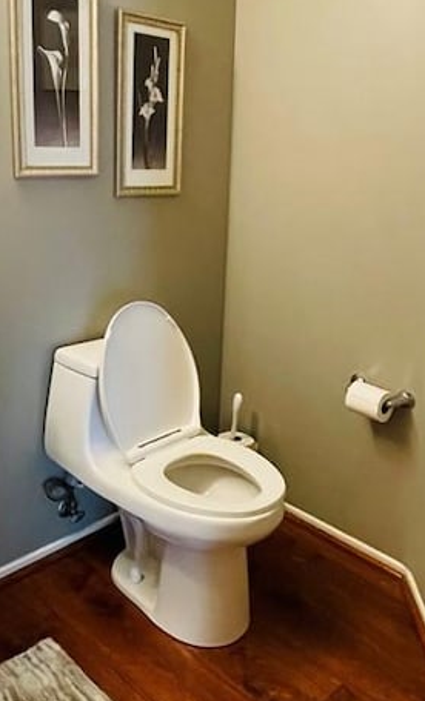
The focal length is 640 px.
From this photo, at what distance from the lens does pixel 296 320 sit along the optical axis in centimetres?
227

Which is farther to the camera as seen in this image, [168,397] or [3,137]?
[168,397]

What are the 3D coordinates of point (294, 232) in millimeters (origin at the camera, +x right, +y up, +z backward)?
(279, 421, -2209)

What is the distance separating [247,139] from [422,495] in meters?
1.31

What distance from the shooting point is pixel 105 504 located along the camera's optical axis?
2290 mm

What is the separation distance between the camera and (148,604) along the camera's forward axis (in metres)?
1.94

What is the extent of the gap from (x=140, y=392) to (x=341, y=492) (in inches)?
31.5

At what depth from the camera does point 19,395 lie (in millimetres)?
1907

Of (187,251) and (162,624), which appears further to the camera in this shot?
(187,251)

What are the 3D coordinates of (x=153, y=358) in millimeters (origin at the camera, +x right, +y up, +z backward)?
(-189, -12, -2003)

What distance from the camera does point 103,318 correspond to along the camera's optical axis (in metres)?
2.07

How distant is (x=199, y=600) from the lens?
1807 millimetres

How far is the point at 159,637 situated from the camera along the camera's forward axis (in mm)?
1871

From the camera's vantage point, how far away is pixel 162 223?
7.08 ft

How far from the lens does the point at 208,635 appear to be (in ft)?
6.00

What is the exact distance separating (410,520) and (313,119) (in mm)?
1286

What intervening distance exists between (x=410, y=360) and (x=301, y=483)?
0.68m

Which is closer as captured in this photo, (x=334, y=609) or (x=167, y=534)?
(x=167, y=534)

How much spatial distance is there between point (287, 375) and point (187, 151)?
0.87 meters

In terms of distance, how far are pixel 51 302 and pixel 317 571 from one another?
3.96 feet

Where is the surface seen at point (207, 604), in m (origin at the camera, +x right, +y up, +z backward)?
(-0.02, -0.65, -1.81)
